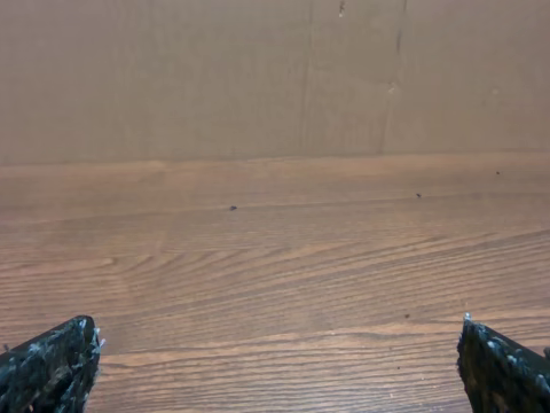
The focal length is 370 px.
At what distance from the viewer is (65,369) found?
82 mm

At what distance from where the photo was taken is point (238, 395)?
26.1 cm

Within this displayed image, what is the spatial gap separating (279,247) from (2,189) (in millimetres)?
389

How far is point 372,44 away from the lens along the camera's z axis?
1.881 ft

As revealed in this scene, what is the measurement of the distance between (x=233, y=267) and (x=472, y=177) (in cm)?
42.8

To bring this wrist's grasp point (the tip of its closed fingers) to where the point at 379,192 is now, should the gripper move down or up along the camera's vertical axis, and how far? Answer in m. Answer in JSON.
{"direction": "up", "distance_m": 0.054}

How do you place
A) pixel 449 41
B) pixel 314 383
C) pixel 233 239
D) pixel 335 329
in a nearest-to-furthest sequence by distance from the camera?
pixel 314 383 → pixel 335 329 → pixel 233 239 → pixel 449 41

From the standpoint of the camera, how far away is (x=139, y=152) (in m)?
0.594

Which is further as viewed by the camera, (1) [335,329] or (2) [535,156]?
(2) [535,156]

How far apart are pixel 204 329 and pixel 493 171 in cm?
54.0

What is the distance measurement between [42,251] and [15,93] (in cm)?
27.5

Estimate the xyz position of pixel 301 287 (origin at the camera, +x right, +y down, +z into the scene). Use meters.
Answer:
(0.026, 0.077, 0.357)

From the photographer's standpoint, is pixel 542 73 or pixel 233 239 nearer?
pixel 233 239

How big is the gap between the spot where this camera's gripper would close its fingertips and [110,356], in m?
0.244

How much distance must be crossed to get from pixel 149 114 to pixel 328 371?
1.496ft

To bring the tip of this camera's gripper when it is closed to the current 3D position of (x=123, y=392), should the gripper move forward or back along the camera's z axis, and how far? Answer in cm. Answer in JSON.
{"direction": "forward", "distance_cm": 16.6}

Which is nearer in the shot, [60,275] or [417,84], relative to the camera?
[60,275]

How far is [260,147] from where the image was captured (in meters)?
0.623

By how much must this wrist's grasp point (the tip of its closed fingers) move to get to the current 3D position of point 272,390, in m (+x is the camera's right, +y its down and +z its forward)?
(-0.004, 0.098, 0.170)

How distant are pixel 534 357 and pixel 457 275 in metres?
0.338

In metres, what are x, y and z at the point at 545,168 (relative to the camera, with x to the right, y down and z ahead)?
(0.472, -0.067, 0.629)

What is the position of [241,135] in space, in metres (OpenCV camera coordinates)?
(-0.054, -0.115, 0.608)

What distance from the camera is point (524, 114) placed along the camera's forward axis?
0.671 meters

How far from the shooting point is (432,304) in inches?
13.43

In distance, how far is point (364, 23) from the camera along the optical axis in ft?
1.829

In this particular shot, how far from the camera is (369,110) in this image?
622 mm

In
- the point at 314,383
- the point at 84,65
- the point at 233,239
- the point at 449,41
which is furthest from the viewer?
the point at 449,41
